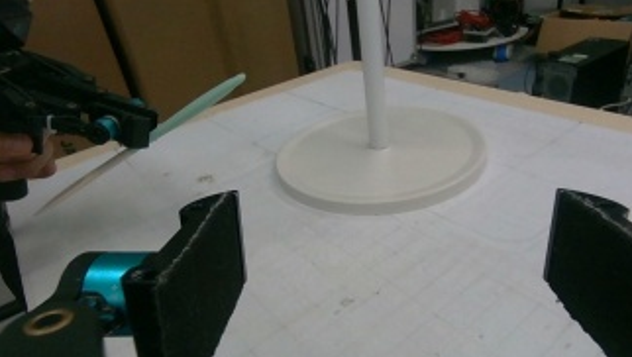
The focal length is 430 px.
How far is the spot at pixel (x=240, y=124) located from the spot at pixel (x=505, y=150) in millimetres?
They're about 331 mm apart.
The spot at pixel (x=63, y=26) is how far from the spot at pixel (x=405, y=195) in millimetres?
Looks like 1651 mm.
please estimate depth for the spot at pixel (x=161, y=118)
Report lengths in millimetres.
Approximately 1801 mm.
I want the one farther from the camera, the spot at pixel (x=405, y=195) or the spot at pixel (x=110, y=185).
The spot at pixel (x=110, y=185).
